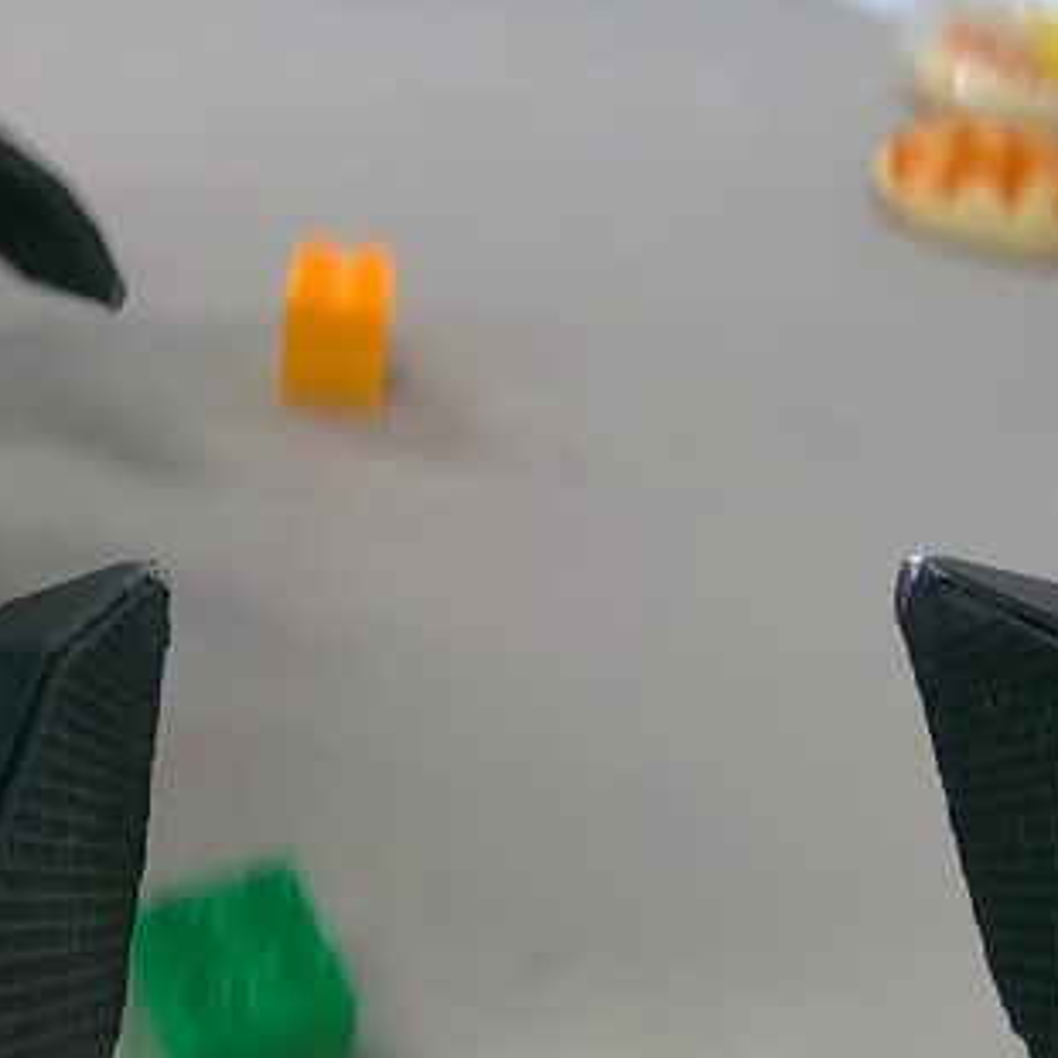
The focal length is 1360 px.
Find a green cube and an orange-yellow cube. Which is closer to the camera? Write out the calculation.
Green cube: at (244, 1011), depth ≈ 20.4 cm
Orange-yellow cube: at (339, 319), depth ≈ 38.6 cm
Comparison: 20.4 < 38.6
Closer to the camera: green cube
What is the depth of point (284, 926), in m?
0.215
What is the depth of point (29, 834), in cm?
7.0
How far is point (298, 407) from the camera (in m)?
0.402
